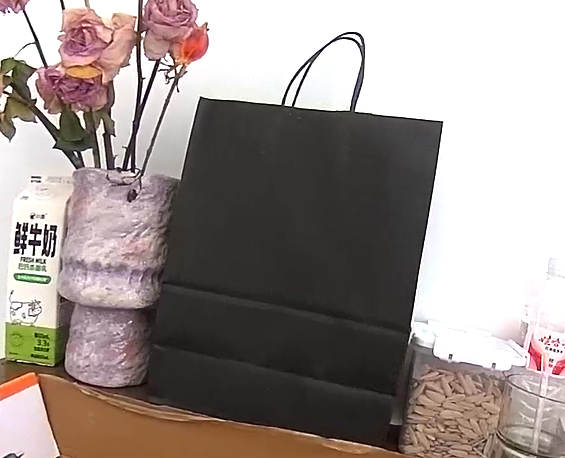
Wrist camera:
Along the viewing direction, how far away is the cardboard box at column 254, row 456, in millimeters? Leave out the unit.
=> 332
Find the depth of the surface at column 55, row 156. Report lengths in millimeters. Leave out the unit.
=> 696
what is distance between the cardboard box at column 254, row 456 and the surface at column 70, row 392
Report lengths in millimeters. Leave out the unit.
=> 146
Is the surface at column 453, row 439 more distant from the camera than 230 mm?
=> yes
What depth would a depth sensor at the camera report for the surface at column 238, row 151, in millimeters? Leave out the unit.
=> 529
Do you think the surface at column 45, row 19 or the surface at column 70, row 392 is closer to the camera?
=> surface at column 70, row 392
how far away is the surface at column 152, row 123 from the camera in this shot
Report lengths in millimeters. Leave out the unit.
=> 614
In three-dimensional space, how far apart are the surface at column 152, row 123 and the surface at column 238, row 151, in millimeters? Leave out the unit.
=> 146
